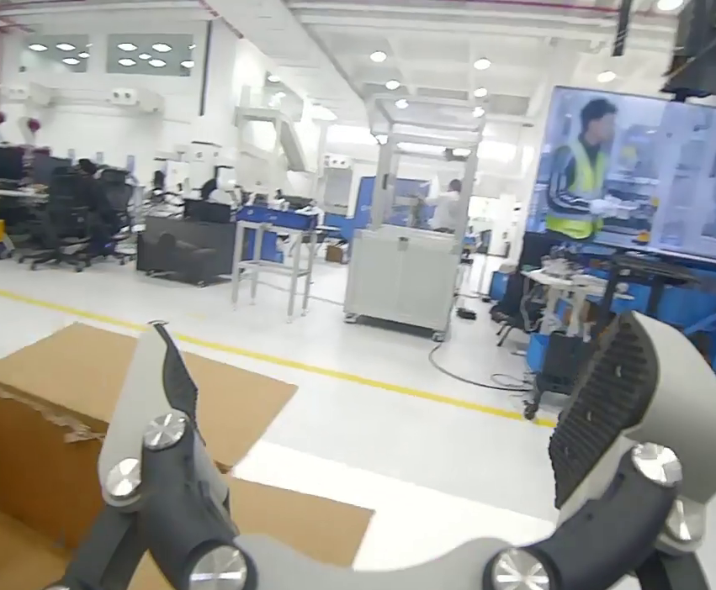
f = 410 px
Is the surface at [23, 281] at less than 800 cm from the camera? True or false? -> True.
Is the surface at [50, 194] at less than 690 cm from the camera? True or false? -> True.
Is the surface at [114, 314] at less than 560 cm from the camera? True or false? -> True.
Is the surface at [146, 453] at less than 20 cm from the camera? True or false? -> True.
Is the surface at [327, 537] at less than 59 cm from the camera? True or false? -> True.
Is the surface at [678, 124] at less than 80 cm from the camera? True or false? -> False.
